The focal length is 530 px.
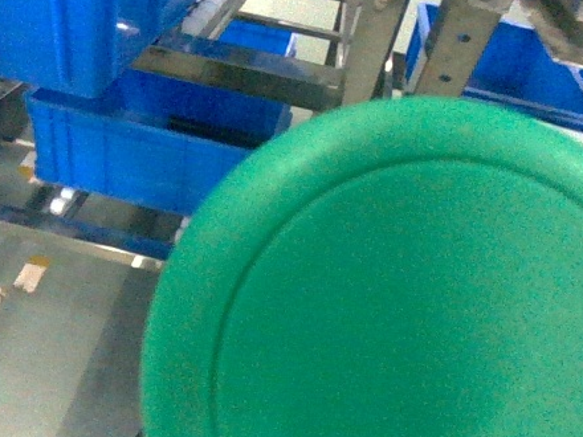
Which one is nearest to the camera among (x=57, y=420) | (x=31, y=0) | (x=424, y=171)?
(x=424, y=171)

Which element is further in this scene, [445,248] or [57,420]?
[57,420]

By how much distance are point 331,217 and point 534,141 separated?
3.1cm

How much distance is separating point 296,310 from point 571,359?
4.2 cm

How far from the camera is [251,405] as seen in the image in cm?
8.1

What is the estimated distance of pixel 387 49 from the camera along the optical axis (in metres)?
0.556

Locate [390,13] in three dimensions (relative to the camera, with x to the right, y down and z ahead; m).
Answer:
(0.099, -0.207, 0.532)

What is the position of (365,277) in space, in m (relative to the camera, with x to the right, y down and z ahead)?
(0.011, 0.009, 0.080)

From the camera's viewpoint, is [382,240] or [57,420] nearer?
[382,240]

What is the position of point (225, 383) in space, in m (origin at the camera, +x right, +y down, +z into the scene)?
(-0.010, 0.025, 0.080)

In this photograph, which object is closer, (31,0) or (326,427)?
(326,427)

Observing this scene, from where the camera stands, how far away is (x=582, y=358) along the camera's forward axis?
0.082m

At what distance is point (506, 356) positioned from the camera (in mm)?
82

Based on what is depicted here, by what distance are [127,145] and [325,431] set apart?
868 millimetres

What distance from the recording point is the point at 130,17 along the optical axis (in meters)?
0.454

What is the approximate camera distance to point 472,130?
7.5 cm

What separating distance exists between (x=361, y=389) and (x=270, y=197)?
0.110 ft

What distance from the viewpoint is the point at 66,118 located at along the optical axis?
34.11 inches

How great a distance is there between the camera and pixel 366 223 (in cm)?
7.8

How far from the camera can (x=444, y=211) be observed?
0.078 meters

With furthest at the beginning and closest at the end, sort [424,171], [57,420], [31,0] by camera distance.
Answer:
[57,420], [31,0], [424,171]
